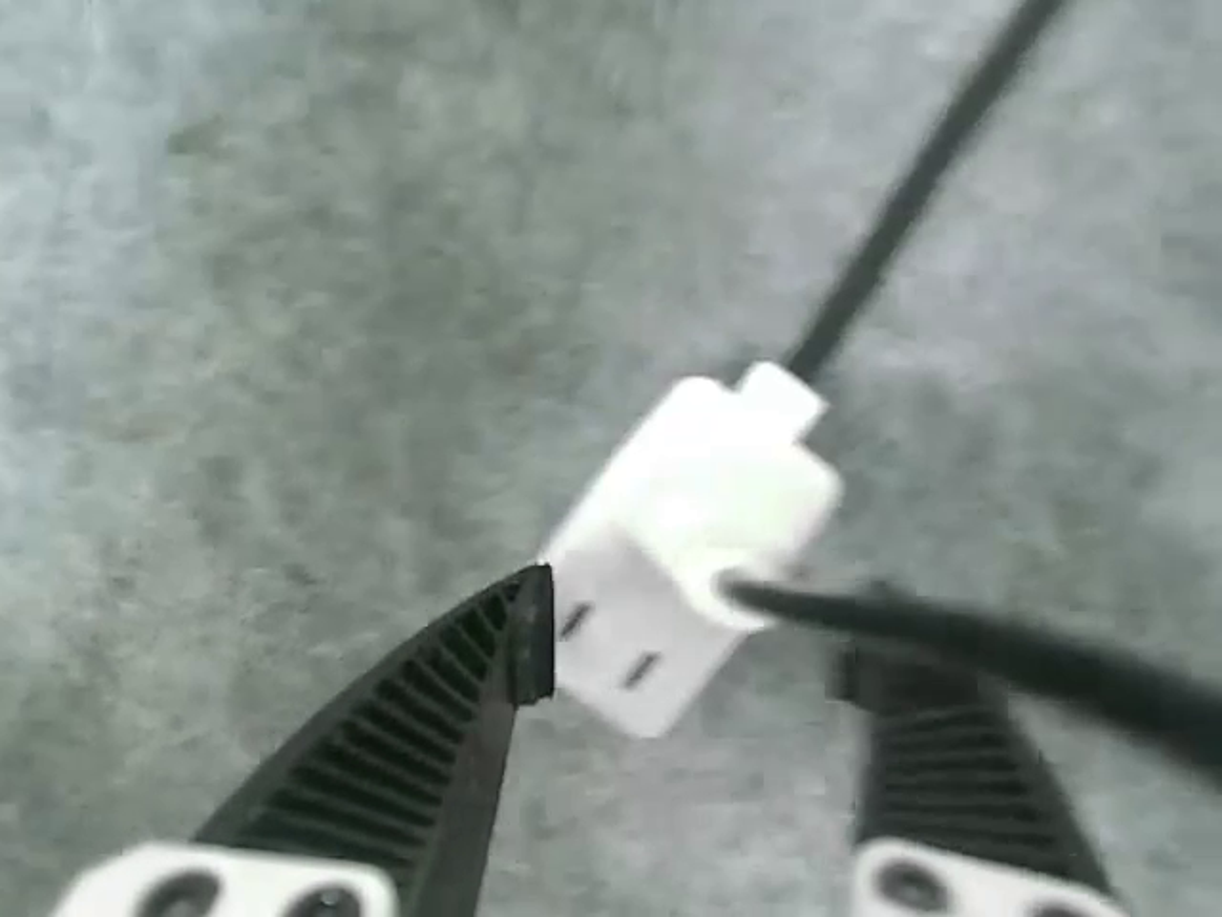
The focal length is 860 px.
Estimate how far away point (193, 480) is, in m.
0.156
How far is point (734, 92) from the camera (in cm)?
14.0
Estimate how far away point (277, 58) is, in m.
0.145
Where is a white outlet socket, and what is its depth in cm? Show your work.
Position in the image: (697, 507)
Edges: (573, 696), (808, 388)
Size in the image = sqrt((808 - 573)^2 + (696 - 388)^2) = 387 px
Actual size ≈ 6.6 cm
Distance = focal length * actual size / size in the image = 860 * 6.6 / 387 = 14.7 cm
